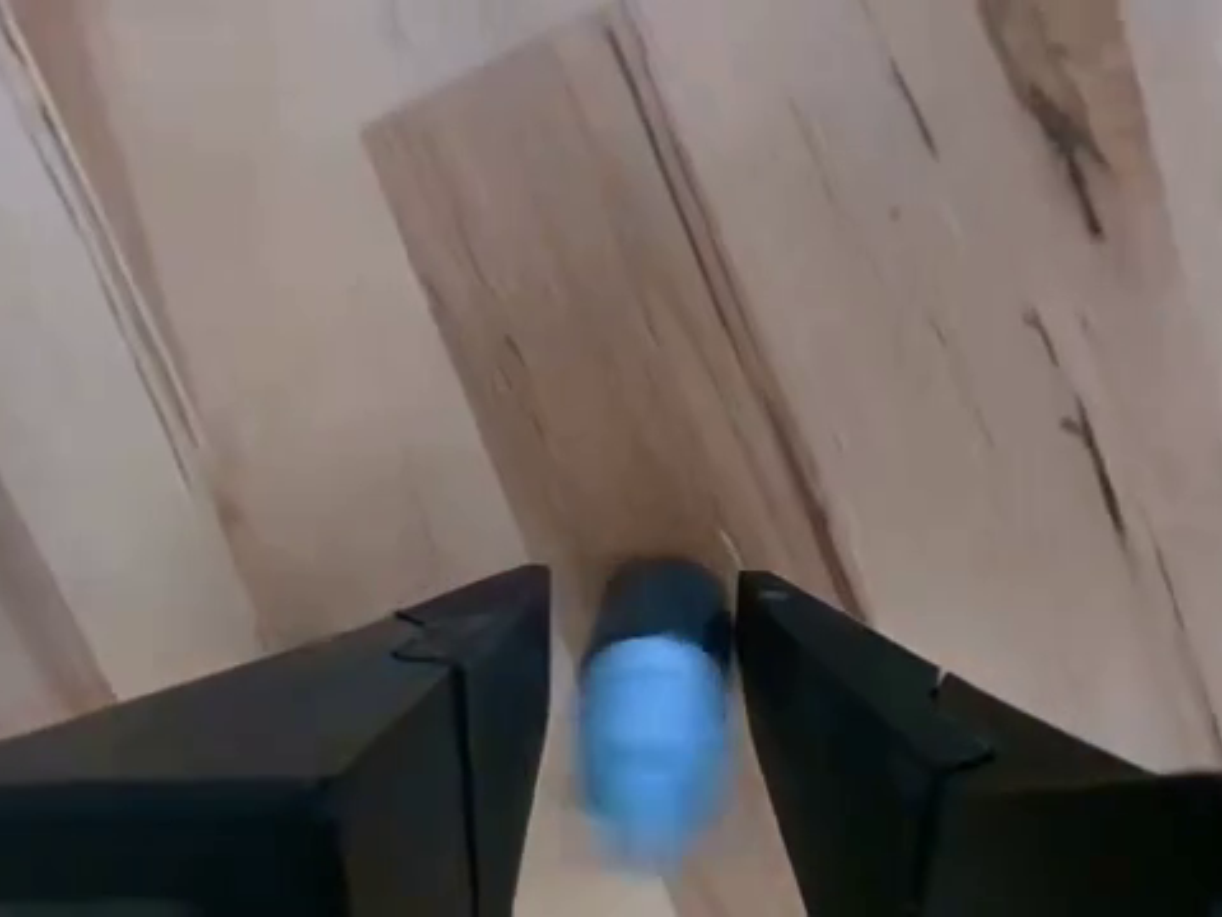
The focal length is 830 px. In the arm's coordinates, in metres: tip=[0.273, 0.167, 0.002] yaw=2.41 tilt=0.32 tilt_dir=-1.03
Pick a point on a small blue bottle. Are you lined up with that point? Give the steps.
Small blue bottle: at (653, 701)
Spot straight below the gripper: (655, 600)
Gap right in the picture: about 0.004 m
Gap up in the picture: about -0.003 m
Picture right, in the arm's axes = (cos(yaw), sin(yaw)) = (cos(2.41), sin(2.41)) = (-0.744, 0.668)
Picture up, in the arm's axes = (-sin(yaw), cos(yaw)) = (-0.668, -0.744)
Move = gap right * picture right + gap up * picture up = 0.004 * (-0.744, 0.668) + (-0.003) * (-0.668, -0.744) = (-0.001, 0.005) m
New position = tip + move = (0.273, 0.167) + (-0.001, 0.005) = (0.272, 0.172) m
Distance to move = sqrt((-0.001)^2 + 0.005^2) = 0.005 m
Lined up (within 0.02 m)? 0.005 < 0.02, so yes
